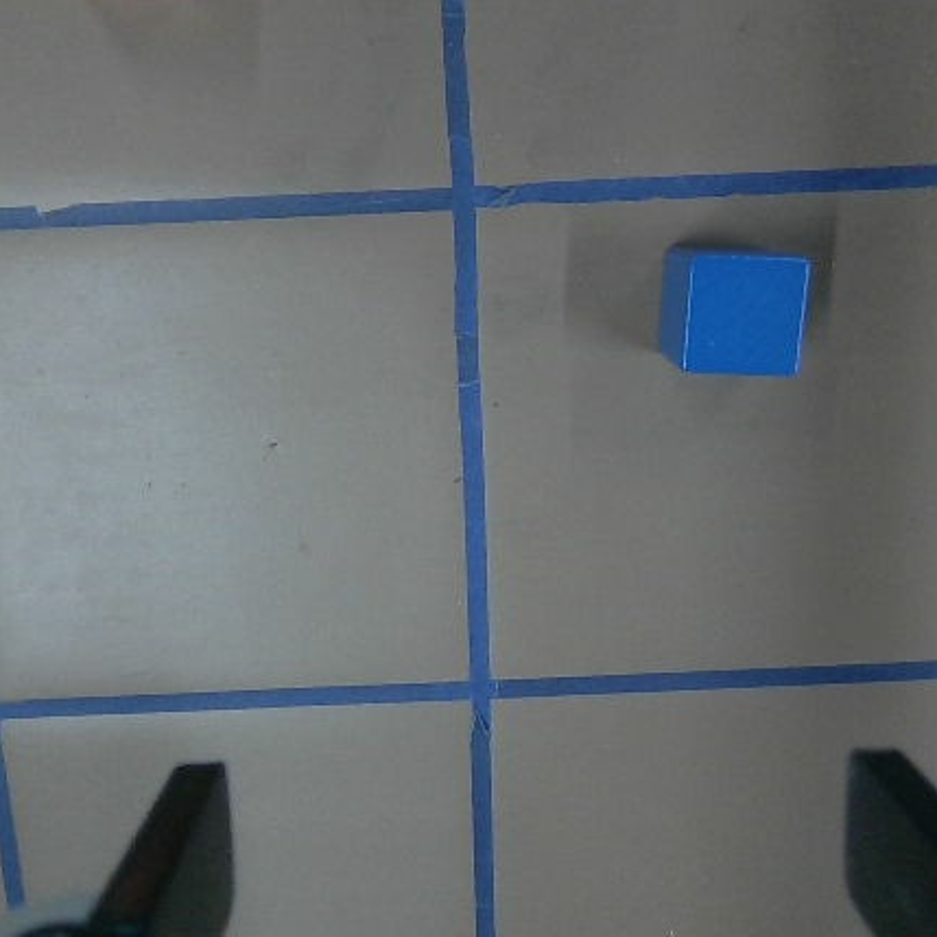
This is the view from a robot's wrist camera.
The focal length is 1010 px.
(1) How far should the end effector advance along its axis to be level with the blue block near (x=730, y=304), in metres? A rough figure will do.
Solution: 0.26 metres
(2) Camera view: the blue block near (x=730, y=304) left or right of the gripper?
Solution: right
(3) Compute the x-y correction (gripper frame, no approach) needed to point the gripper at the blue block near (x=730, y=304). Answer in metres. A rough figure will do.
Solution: right: 0.10 metres, then up: 0.08 metres
